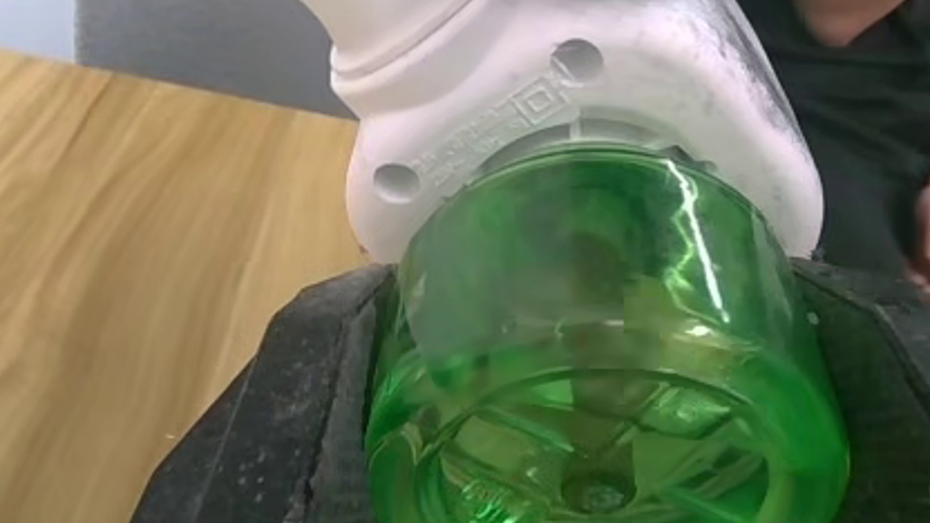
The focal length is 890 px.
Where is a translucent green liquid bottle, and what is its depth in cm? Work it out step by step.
Pixel: (609, 436)
Edges: (374, 379), (826, 379)
Apparent size = 826 - 374 = 452 px
Real size ≈ 3.9 cm
Distance from the camera = focal length × real size / apparent size = 890 × 3.9 / 452 = 7.7 cm
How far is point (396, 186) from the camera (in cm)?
10.7
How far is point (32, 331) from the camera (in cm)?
32.9
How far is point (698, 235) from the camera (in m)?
0.08
